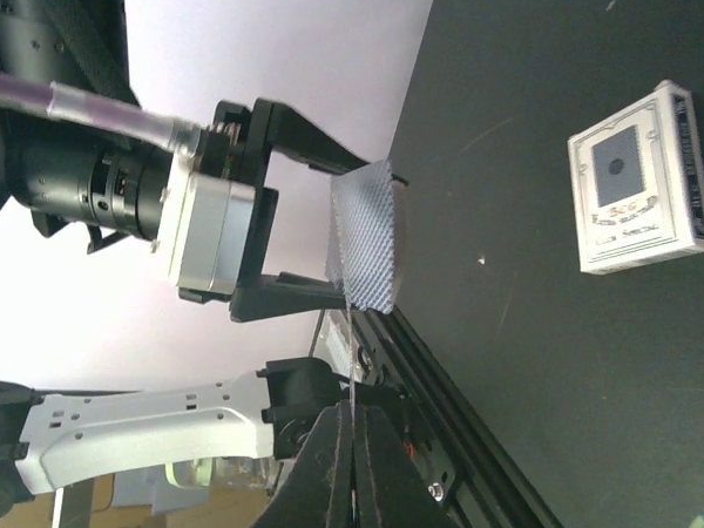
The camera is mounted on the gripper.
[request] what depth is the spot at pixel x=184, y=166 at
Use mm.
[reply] 163 millimeters
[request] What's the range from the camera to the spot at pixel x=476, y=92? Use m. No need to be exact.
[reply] 0.43 meters
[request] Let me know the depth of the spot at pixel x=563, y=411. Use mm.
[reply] 303 millimeters
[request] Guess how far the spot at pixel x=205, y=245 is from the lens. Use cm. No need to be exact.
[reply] 16 centimeters
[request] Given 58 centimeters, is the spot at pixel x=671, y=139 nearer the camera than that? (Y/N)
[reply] Y
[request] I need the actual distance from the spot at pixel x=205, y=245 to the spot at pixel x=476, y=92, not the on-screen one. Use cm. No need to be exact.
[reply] 35 centimeters
